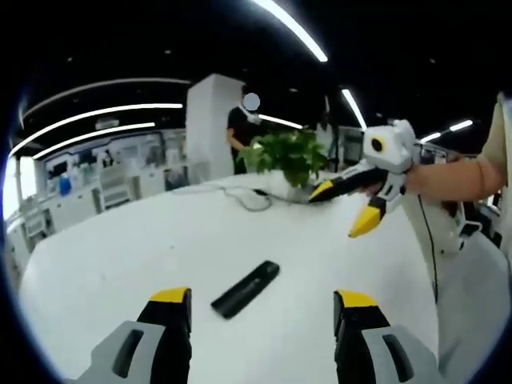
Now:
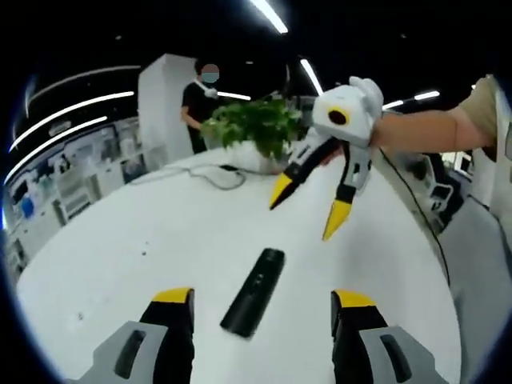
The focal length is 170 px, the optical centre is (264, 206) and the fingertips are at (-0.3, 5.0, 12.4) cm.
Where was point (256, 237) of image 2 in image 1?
[265, 251]
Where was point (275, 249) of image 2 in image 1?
[275, 262]
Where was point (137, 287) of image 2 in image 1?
[150, 277]
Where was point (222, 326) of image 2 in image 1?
[213, 305]
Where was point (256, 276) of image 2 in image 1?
[253, 279]
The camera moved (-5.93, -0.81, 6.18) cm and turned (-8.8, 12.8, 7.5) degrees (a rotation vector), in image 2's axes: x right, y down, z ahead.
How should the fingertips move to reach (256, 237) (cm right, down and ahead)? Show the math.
In image 1: (265, 251)
Lens distortion: small
With the camera's turn undone = (265, 251) rotated by (8.8, -12.8, -7.5) degrees = (231, 227)
Parallax in x = 231 - 256 = -25 px
Pixels from centre = 231 - 264 = -33 px
Depth = (focal length * move right - pixels from centre * move ahead) / parallax = (170 * (-5.93) - (-33) * 6.18) / (-25) = (-1008.1 - (-203.94)) / (-25) = -804.16 / (-25) = 32.2 cm
Right of the camera = (x - centre x) * depth / focal length = (256 - 264) * 32.2 / 170 = -1.5 cm
Down from the camera = (y - centre y) * depth / focal length = (237 - 206) * 32.2 / 170 = 5.9 cm
Offset = (right, down, depth) - fingertips = (-1.5, 5.9, 32.2) - (-0.3, 5.0, 12.4) = (-1.2, 0.9, 19.8) cm
Between the fingers? no
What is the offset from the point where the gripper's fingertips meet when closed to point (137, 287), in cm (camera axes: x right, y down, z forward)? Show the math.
In image 1: (150, 277)
Lens distortion: too large to triangulate
Depth: about 19.3 cm
Right of the camera: about -20.7 cm
Down from the camera: about 13.2 cm
Offset = (right, down, depth) - fingertips = (-20.7, 13.2, 19.3) - (-0.3, 5.0, 12.4) = (-20.4, 8.2, 6.9) cm
Between the fingers? no
